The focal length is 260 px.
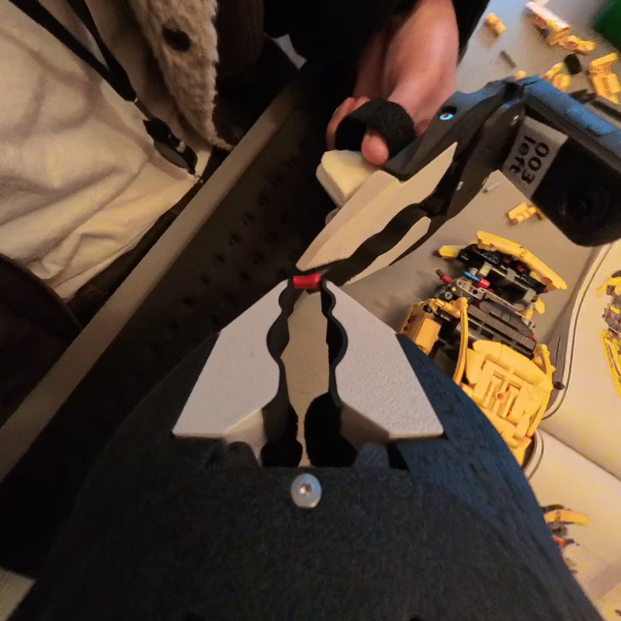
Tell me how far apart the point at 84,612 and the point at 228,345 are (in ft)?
0.201

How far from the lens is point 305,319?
243 millimetres

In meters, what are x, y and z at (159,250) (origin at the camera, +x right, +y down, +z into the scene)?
(-0.135, -0.053, 0.232)

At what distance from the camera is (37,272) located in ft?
0.673

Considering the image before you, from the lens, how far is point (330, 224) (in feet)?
0.444

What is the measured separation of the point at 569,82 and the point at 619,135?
0.920ft

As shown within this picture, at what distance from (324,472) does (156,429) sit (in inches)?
1.67

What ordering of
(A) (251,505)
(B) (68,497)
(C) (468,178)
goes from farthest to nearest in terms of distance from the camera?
(B) (68,497), (C) (468,178), (A) (251,505)

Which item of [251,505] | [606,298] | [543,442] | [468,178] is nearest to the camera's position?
[251,505]

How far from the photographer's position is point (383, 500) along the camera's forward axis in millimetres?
48

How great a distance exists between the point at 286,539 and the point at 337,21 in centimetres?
29.6

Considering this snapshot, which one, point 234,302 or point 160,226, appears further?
point 160,226

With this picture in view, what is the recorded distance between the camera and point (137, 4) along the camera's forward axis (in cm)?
13.8

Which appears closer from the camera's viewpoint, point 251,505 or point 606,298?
point 251,505

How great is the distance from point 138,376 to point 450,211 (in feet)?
0.848

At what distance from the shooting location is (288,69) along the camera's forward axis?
0.892ft

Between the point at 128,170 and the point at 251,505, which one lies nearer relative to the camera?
the point at 251,505

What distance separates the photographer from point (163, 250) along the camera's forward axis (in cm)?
23.3

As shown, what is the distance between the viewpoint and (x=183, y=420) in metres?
0.066

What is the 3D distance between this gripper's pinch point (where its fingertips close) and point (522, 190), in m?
0.157

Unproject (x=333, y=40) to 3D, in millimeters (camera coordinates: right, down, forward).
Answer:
(18, -215, 207)

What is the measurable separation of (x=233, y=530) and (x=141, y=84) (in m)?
0.258

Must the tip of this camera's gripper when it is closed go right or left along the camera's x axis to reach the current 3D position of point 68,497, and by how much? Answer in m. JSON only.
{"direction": "left", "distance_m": 0.173}

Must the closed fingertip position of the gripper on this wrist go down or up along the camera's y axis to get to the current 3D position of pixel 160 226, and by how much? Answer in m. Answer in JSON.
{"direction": "up", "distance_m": 0.066}

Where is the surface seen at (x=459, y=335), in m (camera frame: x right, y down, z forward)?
(0.123, 0.020, 0.215)

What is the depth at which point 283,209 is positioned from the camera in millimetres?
225

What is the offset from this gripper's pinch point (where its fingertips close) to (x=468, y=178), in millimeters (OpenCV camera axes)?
(101, -69, 13)
